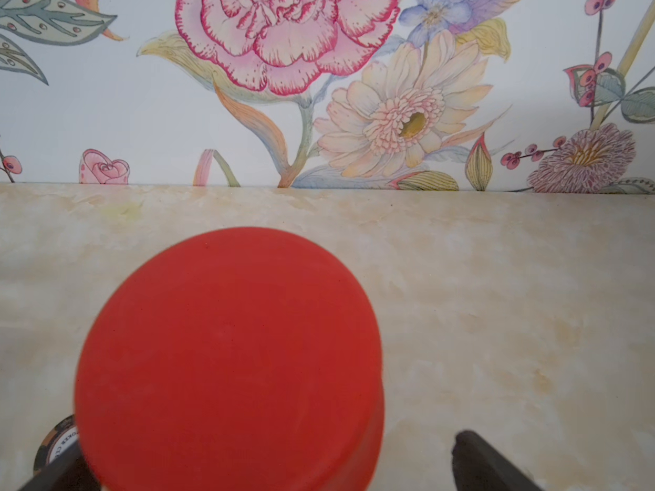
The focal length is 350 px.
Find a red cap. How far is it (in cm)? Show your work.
Location: (231, 389)
Edges: (75, 402), (383, 402)
Apparent size = 383 - 75 = 308 px
Physical size: about 5.7 cm
Depth = focal length * physical size / apparent size = 350 * 5.7 / 308 = 6.5 cm
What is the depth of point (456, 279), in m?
0.270
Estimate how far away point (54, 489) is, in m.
0.074
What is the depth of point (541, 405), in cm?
20.7
